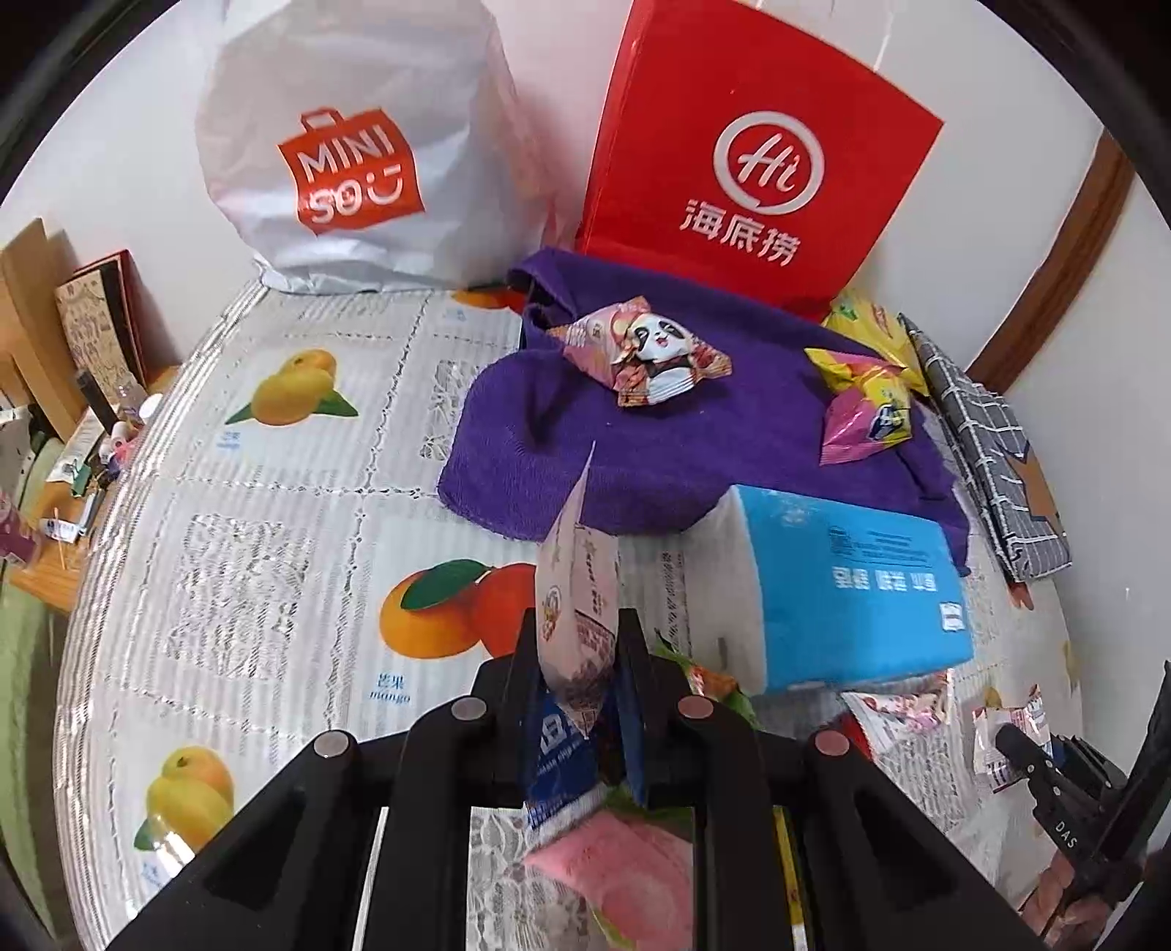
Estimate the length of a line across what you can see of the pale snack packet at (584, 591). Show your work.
Actual span ~ 2.0 cm
Edge pixels: (536, 593), (618, 591)
Apparent span = sqrt((618 - 536)**2 + (593 - 591)**2) = 82 px
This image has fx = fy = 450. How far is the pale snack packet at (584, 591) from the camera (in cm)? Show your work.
Distance from the camera = focal length * actual span / apparent span = 450 * 2.0 / 82 = 11.0 cm
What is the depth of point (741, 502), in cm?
17.7
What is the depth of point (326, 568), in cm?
18.1
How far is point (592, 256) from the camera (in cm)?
31.1
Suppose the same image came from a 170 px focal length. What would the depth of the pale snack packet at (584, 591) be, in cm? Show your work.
Distance from the camera = focal length * actual span / apparent span = 170 * 2.0 / 82 = 4.1 cm
